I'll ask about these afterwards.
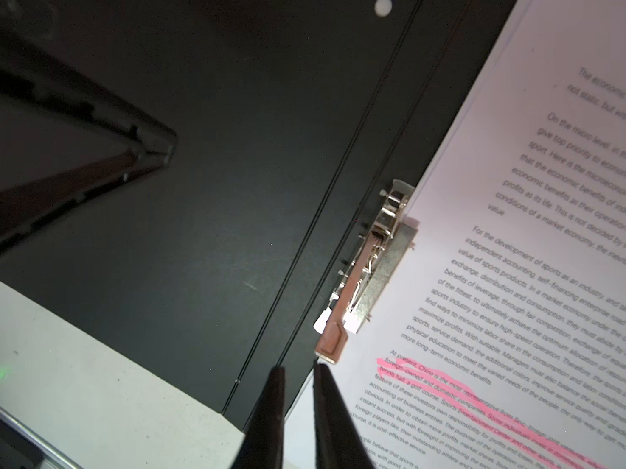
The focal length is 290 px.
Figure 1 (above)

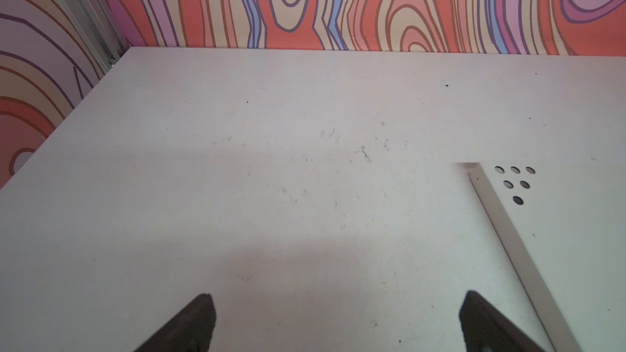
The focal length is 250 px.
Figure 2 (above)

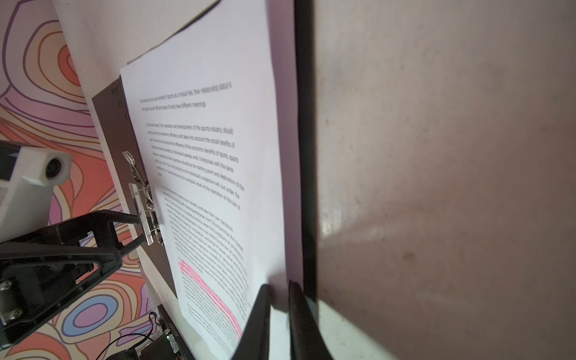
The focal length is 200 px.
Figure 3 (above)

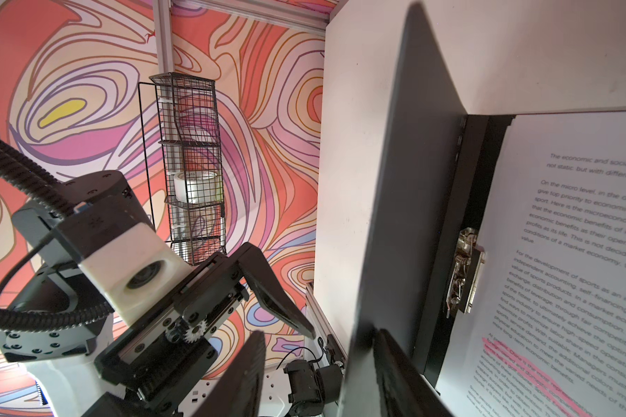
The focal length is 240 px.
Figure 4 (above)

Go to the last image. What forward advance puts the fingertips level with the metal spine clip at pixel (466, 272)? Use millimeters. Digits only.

132

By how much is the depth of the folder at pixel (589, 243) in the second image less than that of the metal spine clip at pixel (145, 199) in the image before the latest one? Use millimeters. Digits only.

46

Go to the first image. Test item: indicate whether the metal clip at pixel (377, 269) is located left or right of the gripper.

right

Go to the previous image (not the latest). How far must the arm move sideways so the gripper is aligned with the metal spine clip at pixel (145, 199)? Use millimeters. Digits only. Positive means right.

-155

